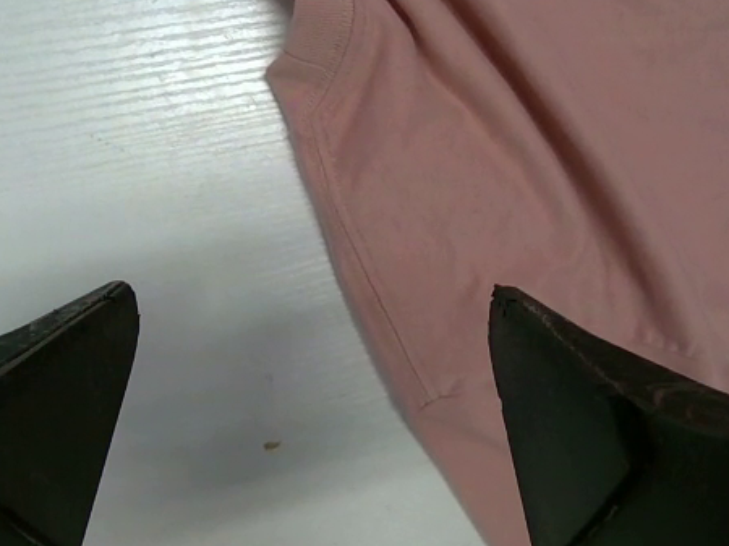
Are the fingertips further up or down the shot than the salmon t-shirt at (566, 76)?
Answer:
down
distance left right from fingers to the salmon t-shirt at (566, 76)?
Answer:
right 4.1 inches
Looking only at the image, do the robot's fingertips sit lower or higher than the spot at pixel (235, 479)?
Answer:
higher
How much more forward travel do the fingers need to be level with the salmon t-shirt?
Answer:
5.6 inches
